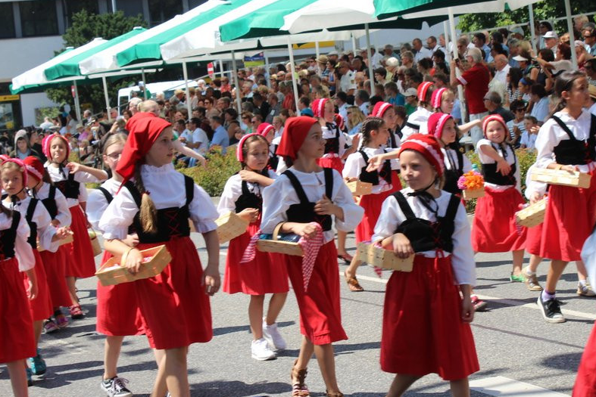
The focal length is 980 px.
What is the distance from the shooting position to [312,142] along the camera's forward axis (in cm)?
608

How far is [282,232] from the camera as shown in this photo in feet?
19.9

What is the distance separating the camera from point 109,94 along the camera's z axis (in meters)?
46.3

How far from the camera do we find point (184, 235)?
5732mm

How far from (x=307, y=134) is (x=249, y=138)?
2.06 metres

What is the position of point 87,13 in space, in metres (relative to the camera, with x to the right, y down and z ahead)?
(-10.97, -9.66, 51.19)

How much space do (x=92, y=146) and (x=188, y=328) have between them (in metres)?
24.0

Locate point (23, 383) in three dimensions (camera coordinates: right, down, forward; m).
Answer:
(-1.72, 1.16, 6.17)

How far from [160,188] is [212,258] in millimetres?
497

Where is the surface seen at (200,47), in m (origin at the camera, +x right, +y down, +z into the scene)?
(-1.94, -3.01, 19.51)

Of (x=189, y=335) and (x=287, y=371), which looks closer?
(x=189, y=335)

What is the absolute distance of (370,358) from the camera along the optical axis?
24.5 feet

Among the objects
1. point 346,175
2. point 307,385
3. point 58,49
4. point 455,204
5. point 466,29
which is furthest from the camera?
point 58,49

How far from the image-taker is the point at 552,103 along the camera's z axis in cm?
905

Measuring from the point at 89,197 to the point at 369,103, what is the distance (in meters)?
11.5

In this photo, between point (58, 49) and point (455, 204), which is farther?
point (58, 49)

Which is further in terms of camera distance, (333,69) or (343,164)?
(333,69)

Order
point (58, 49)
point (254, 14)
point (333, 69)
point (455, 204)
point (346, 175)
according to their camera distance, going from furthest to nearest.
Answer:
point (58, 49)
point (333, 69)
point (254, 14)
point (346, 175)
point (455, 204)

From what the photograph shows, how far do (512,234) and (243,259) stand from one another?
11.3 feet

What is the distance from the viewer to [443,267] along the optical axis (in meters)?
5.13

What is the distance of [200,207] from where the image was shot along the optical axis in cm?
572

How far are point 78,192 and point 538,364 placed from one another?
5.32 m

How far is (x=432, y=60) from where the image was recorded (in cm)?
1977
